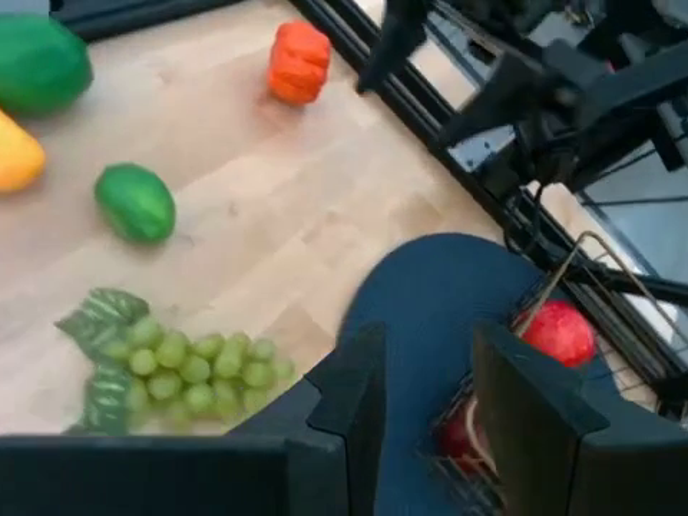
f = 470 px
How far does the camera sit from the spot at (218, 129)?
46.1 centimeters
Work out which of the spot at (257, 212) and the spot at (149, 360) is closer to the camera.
the spot at (149, 360)
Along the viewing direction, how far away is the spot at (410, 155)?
56.3 centimeters
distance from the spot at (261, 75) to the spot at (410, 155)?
19.2 centimeters
